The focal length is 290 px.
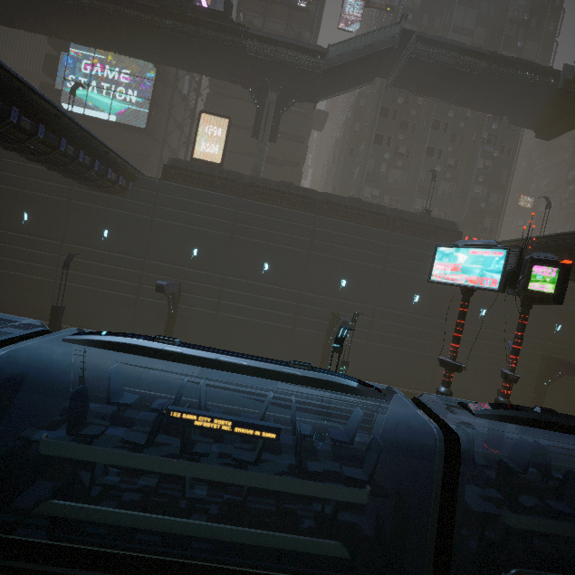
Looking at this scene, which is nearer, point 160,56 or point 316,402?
point 316,402

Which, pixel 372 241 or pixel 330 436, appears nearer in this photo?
pixel 330 436

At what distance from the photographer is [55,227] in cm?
2135

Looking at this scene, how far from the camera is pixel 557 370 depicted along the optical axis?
73.7 ft

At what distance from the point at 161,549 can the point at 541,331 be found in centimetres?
2991

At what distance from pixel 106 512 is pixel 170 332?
17.9 metres

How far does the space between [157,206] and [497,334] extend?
2850 cm

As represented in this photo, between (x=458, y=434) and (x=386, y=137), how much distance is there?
33.7m

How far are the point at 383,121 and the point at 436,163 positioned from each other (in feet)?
24.6

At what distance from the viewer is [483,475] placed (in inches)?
271

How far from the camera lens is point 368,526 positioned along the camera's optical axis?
7.07m

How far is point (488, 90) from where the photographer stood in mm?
25016

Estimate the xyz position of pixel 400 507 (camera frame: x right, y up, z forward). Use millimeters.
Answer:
(2328, -4522, 5961)

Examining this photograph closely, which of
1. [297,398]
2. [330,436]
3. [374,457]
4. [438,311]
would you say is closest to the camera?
[374,457]

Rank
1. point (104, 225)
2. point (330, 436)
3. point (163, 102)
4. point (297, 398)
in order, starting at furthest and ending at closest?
point (163, 102) → point (104, 225) → point (297, 398) → point (330, 436)

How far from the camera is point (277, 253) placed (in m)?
22.1

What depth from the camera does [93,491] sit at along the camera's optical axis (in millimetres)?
6477

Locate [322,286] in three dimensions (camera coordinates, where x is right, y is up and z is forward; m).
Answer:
(2.77, 0.08, 22.68)

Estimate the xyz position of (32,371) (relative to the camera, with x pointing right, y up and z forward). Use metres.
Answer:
(-4.96, -1.63, 5.64)

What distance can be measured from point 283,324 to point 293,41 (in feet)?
71.2

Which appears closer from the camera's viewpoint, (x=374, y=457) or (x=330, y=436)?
(x=374, y=457)

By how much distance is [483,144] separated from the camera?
107ft

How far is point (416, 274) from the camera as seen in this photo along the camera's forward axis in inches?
901
